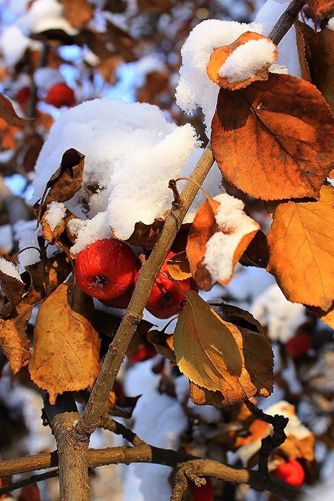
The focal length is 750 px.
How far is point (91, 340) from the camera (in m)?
0.32
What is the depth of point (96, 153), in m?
0.34
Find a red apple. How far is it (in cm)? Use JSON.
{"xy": [168, 293], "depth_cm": 30.6}
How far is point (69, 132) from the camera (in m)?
0.35
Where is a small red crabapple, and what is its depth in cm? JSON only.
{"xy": [106, 268], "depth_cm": 29.3}
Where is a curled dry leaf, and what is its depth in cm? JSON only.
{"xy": [65, 344], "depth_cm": 30.9}
